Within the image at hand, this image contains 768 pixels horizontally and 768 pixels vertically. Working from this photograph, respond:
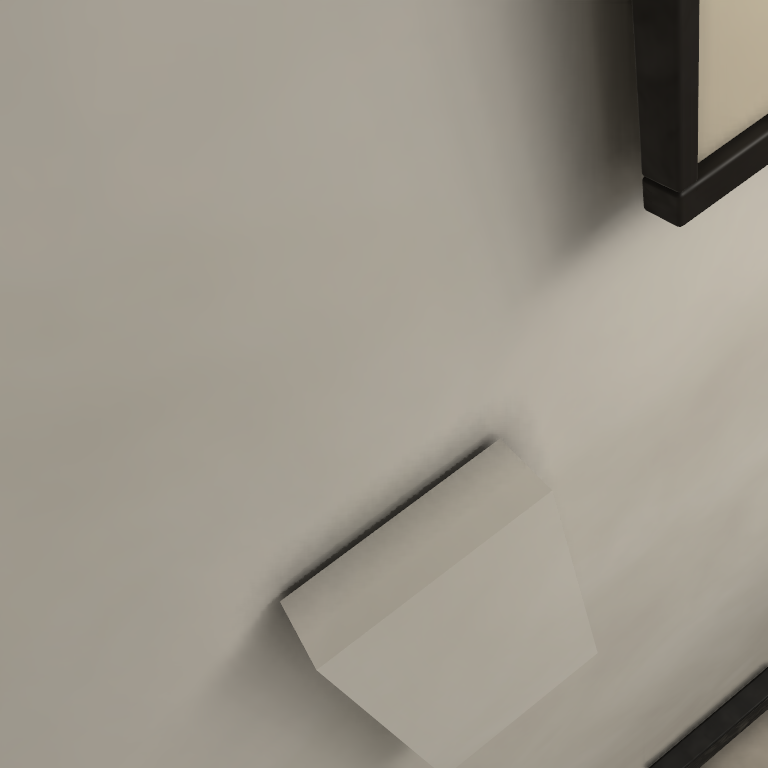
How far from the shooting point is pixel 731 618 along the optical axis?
1.233 m

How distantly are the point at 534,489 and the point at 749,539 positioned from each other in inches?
27.20

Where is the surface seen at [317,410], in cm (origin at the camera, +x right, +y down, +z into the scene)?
(-4.1, 1.6, 43.9)

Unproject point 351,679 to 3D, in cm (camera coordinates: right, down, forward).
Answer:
(-2.3, 20.8, 50.5)

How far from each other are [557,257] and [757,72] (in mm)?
149

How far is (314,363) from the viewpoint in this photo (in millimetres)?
416

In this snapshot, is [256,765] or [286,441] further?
[256,765]

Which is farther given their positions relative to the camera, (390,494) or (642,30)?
(390,494)

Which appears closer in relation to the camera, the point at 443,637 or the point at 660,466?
the point at 443,637

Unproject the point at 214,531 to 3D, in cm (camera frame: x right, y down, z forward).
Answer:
(-10.7, 9.3, 45.3)

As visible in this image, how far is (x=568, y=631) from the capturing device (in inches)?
26.37

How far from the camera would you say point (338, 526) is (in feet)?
1.692

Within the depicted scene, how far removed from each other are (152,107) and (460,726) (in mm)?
593

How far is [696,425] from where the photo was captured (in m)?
0.727

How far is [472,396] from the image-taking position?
20.09 inches

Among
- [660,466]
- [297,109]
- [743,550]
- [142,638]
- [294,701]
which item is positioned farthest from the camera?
[743,550]

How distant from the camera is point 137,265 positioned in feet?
1.075

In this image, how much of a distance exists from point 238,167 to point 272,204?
0.085ft

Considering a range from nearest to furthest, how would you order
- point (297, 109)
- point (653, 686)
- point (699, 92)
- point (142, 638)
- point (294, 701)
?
point (297, 109) → point (699, 92) → point (142, 638) → point (294, 701) → point (653, 686)

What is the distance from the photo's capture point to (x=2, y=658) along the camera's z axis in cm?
42.1

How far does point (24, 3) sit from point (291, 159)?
12.2 cm

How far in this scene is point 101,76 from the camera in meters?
0.277

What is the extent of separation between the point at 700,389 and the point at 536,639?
0.282 metres
